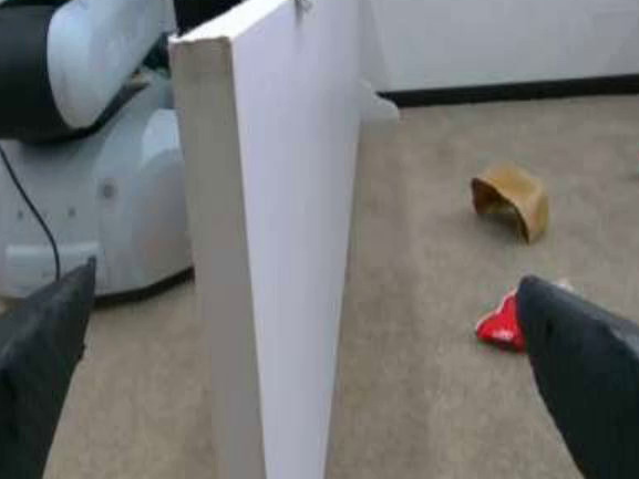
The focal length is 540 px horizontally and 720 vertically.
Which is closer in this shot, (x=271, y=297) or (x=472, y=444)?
(x=271, y=297)

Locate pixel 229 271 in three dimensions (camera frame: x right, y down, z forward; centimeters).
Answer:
(-4.3, 1.2, 25.8)

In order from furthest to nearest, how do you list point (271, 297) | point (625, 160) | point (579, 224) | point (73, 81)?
point (625, 160)
point (579, 224)
point (73, 81)
point (271, 297)

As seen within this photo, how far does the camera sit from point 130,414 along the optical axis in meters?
0.75

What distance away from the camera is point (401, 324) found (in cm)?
89.8

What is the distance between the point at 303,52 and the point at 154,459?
0.45 m

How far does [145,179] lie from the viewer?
0.93 metres

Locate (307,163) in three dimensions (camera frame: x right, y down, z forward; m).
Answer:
(-0.011, -0.047, 0.455)

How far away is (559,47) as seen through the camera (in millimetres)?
1898

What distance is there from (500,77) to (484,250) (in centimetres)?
98.7

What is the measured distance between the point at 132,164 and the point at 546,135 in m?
1.21

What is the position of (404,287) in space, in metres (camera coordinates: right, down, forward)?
(0.153, 0.066, 0.994)

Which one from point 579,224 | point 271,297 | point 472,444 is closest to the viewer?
point 271,297

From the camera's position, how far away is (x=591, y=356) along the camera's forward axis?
0.359ft

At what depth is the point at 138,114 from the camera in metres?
1.01

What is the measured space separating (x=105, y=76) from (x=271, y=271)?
0.68 meters

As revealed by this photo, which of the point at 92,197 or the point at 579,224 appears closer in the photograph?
the point at 92,197

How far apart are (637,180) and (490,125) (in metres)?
0.49

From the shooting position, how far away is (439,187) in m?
1.36

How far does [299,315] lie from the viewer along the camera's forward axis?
1.354 feet

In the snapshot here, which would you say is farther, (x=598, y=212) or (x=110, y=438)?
(x=598, y=212)

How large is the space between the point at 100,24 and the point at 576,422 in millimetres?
905

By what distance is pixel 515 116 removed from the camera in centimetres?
178.5
